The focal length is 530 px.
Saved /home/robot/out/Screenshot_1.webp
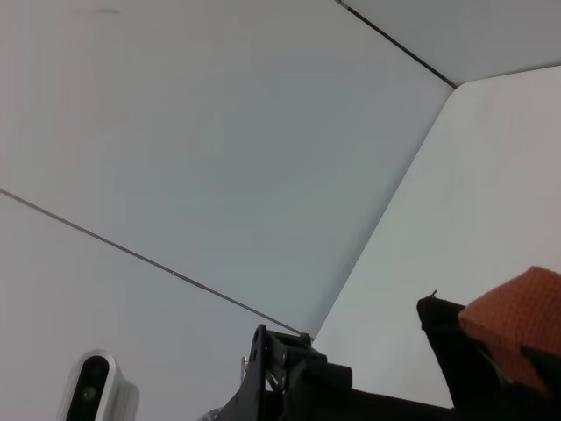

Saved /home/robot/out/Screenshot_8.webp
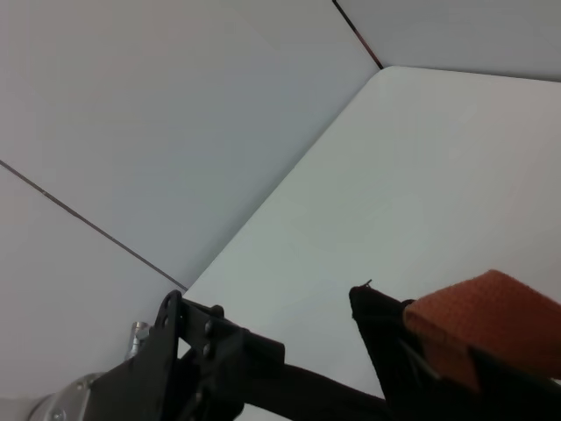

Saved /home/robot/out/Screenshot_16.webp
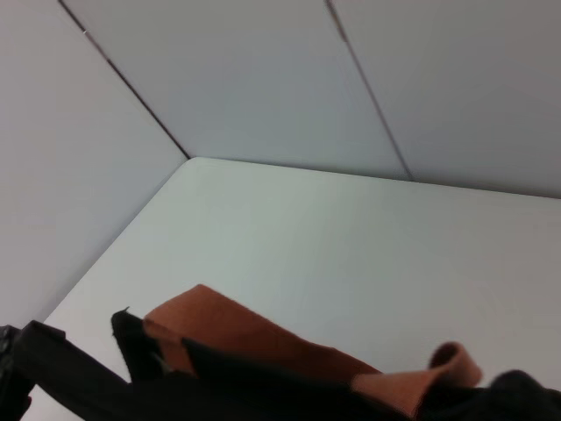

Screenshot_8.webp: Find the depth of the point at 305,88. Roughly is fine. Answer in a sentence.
The camera sees the point at 305,88 at a depth of 72 centimetres.
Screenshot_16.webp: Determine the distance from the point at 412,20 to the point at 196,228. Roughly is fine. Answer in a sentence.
The Euclidean distance from the point at 412,20 to the point at 196,228 measures 39 centimetres.
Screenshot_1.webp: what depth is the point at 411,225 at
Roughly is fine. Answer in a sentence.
Measured from the camera, the point at 411,225 is 65 centimetres away.
